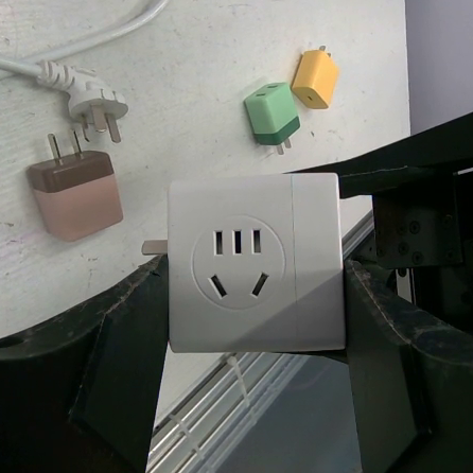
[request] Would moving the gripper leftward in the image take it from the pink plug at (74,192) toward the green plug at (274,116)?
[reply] no
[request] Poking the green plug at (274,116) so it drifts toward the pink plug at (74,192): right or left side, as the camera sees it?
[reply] right
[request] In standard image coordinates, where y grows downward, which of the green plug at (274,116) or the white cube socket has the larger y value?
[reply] the white cube socket
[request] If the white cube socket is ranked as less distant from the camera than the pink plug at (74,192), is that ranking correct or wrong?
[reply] correct
